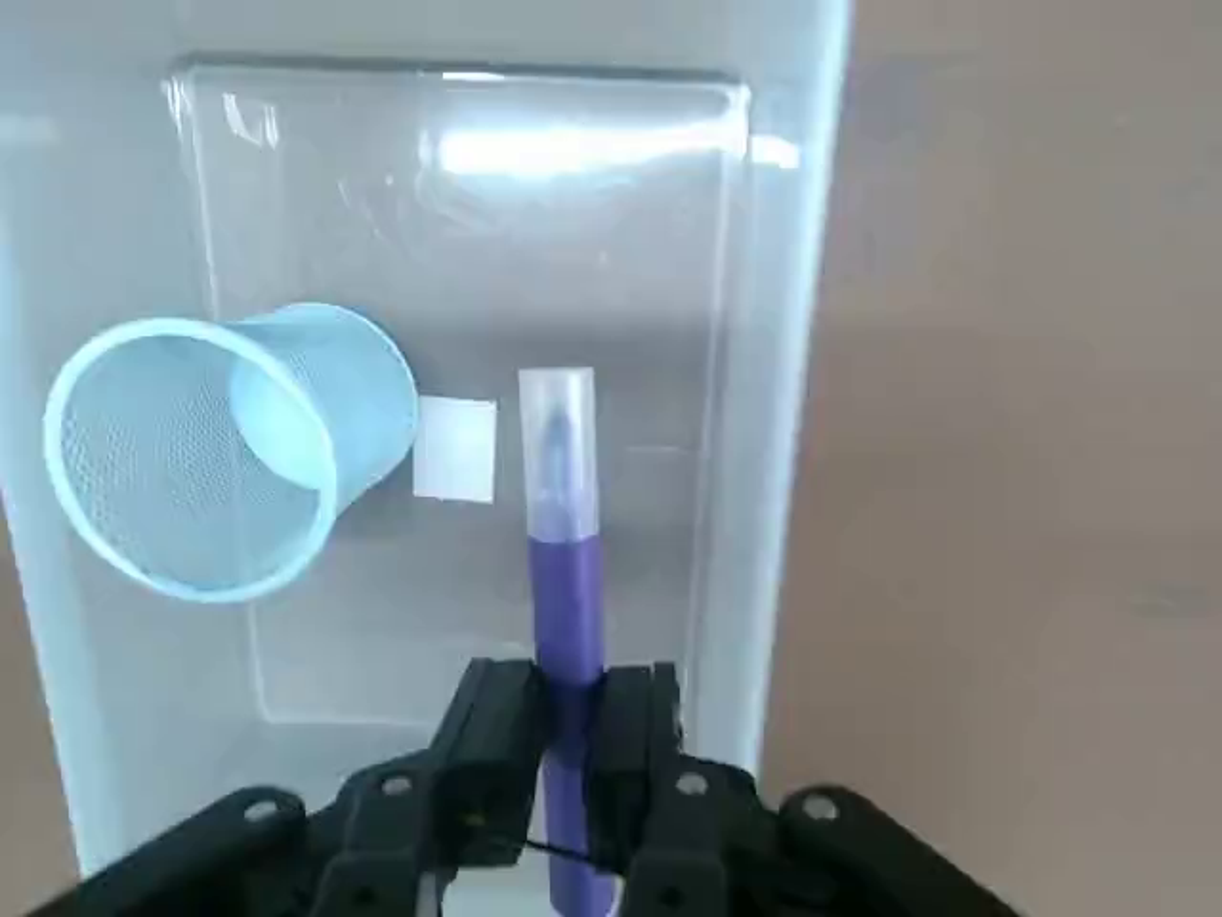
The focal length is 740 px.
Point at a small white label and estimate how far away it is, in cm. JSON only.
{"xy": [453, 449], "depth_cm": 32.1}
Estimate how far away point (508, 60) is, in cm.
27.6
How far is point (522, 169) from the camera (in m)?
0.287
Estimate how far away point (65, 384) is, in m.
0.211
